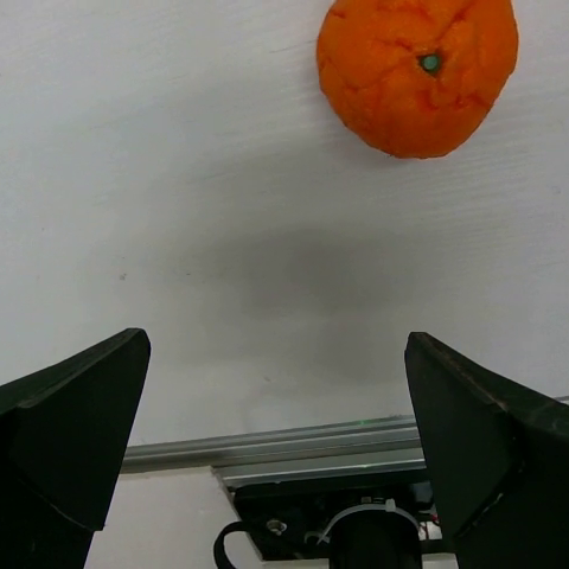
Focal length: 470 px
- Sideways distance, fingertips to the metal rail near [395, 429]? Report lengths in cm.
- Right: 7.3 centimeters.
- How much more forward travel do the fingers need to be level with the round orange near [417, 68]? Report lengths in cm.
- 5.4 centimeters.
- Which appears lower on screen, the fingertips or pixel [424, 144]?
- The fingertips.
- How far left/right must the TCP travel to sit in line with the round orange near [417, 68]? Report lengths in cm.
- Right: 4.2 centimeters.
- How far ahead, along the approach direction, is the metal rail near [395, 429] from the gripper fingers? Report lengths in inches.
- 1.6 inches.
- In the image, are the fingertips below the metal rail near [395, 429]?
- No.
